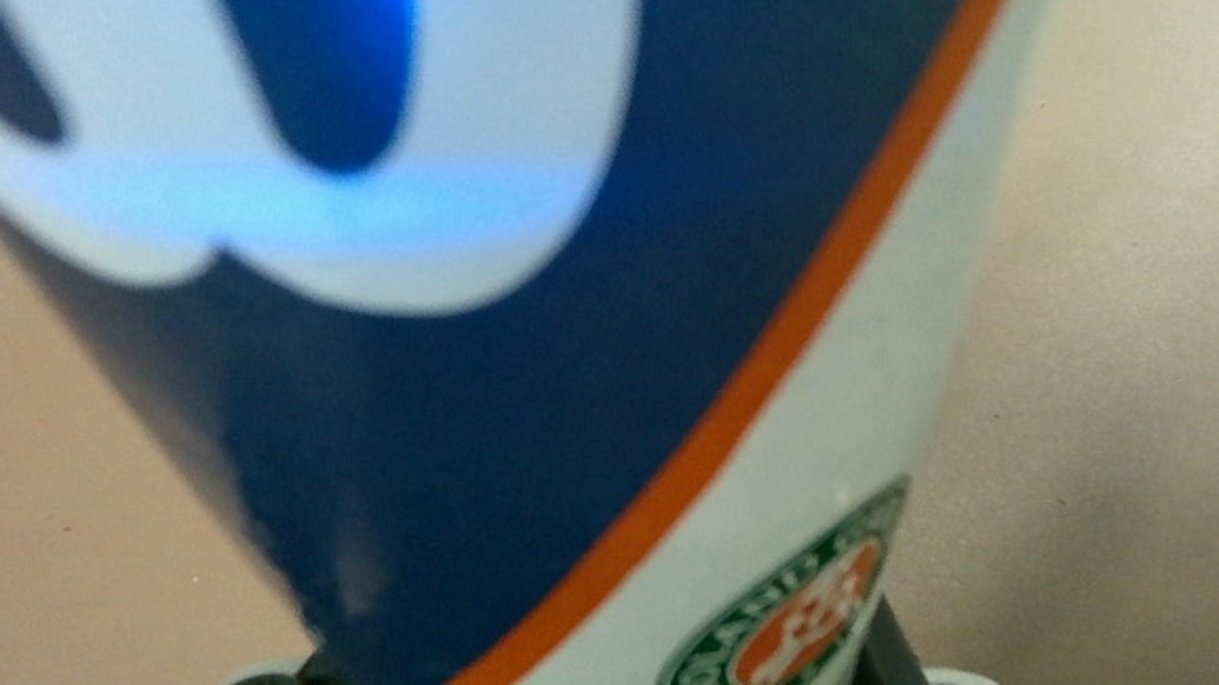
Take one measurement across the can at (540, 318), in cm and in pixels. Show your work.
Physical size: about 29.1 cm
Endpoints: (68, 318), (960, 318)
Apparent size = 960 - 68 = 892 px
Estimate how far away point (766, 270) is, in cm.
8.9
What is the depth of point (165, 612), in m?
0.194
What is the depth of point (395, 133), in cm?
7.9
